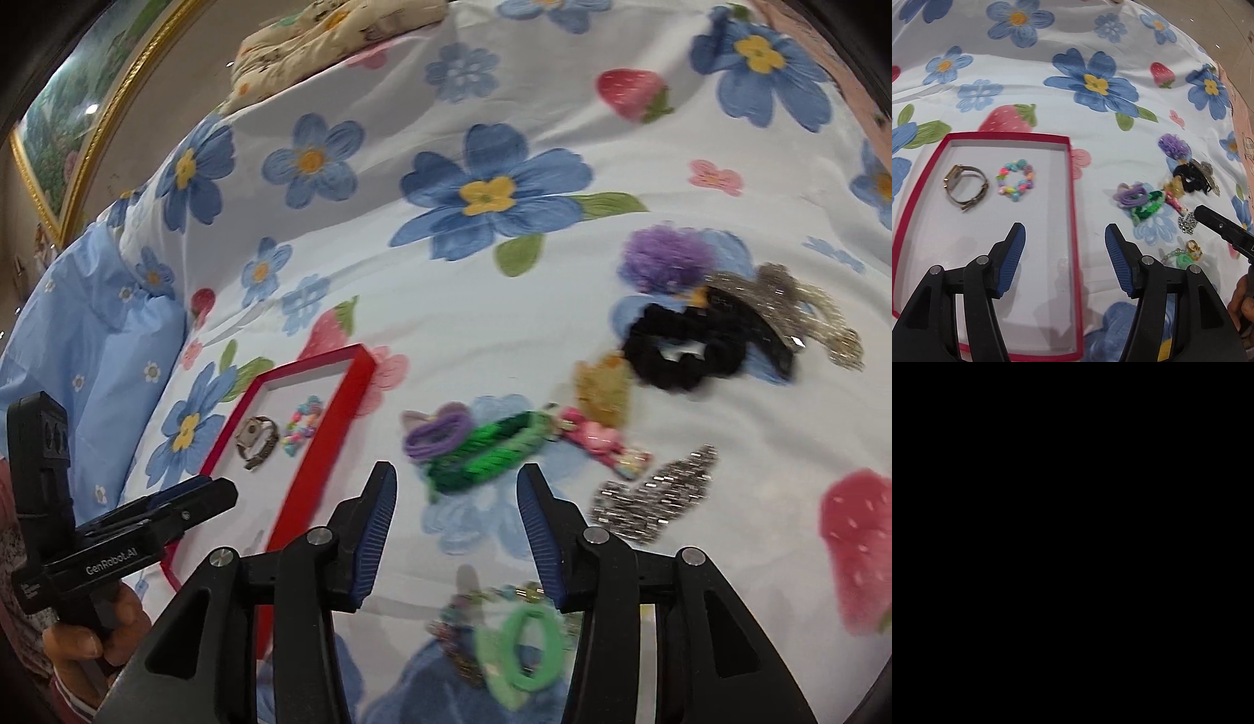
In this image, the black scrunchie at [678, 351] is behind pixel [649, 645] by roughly 75 mm.
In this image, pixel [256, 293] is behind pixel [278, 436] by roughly 214 mm.
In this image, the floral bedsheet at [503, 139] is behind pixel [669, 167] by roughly 92 mm.
